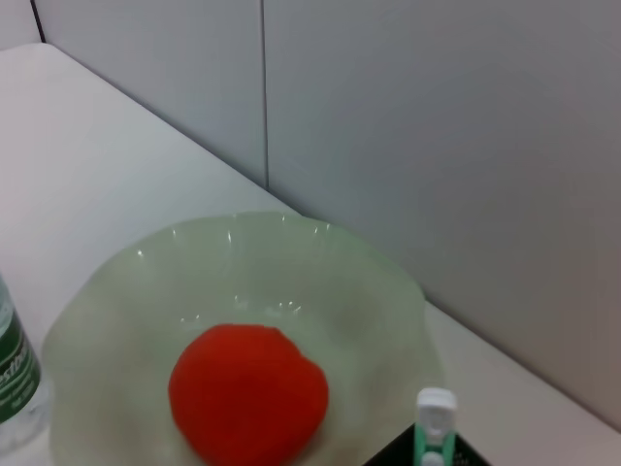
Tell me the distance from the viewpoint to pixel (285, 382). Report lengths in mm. 301 millimeters
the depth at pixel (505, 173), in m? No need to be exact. 0.34 meters
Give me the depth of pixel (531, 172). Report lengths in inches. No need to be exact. 13 inches
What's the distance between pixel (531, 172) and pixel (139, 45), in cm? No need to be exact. 41 centimeters
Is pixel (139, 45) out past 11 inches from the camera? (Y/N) Y
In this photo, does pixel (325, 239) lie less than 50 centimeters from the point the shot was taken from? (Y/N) Y
